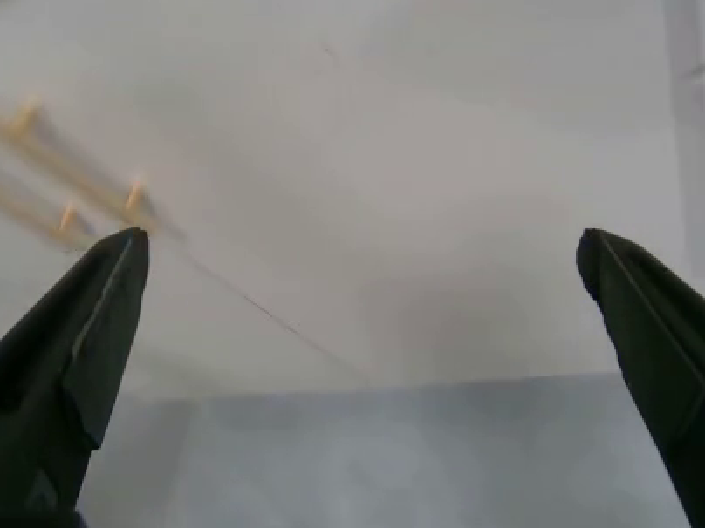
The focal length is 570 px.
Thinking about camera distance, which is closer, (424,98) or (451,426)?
(424,98)

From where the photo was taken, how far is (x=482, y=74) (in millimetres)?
296

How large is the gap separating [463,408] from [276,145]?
0.599 meters

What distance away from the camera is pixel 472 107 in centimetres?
31.6

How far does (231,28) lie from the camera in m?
0.288

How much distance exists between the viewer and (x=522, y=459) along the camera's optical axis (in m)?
0.768

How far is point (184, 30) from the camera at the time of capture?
29.1 cm

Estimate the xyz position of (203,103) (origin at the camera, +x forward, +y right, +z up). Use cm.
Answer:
(33.6, -8.9, 9.6)

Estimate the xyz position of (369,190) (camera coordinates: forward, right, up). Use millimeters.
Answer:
(393, 11, 50)

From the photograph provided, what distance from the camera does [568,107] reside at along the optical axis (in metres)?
0.309

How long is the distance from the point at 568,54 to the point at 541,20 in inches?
1.00

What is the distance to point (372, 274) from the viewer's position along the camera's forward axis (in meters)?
0.494

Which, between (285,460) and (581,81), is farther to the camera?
(285,460)

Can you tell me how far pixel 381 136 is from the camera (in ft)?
1.132

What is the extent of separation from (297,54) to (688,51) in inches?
7.49

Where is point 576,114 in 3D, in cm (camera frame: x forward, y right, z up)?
(31.2, 12.0, 8.1)

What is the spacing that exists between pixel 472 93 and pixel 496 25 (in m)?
0.043

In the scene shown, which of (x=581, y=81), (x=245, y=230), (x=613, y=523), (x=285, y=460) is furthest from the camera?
(x=285, y=460)

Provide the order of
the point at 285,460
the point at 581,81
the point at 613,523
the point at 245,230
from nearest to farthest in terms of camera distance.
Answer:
the point at 581,81 → the point at 245,230 → the point at 613,523 → the point at 285,460

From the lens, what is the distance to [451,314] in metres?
0.545

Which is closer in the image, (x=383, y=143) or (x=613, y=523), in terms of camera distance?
(x=383, y=143)

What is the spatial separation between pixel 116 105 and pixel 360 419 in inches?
27.38

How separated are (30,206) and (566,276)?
43.5 cm
